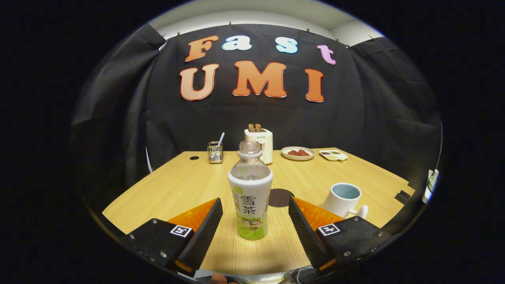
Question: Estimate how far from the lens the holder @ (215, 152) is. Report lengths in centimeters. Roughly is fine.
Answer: 61cm

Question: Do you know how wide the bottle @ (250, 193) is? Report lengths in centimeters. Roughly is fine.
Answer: 5cm

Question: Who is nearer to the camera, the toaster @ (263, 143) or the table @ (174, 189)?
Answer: the table

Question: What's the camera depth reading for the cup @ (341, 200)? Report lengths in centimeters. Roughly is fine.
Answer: 20cm

